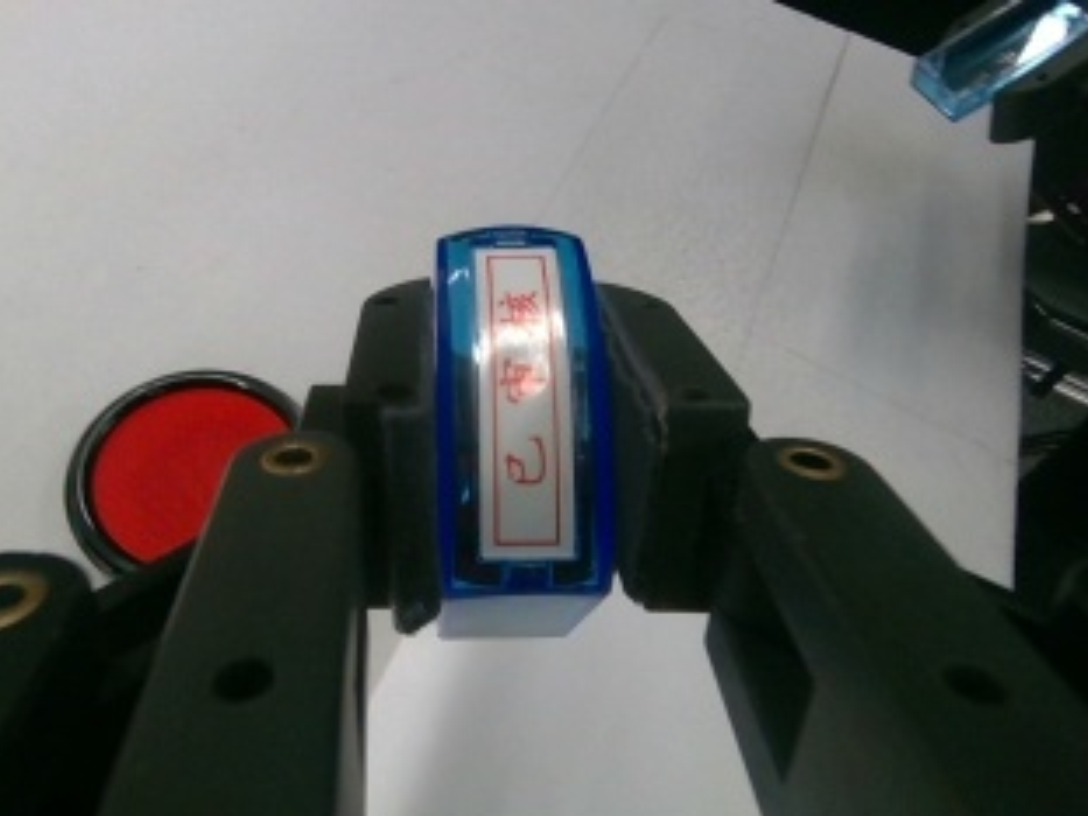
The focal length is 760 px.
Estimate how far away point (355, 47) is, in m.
0.33
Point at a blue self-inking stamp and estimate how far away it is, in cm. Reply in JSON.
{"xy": [523, 355], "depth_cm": 8.3}
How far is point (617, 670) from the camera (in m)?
0.21
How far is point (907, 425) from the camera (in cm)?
27.6
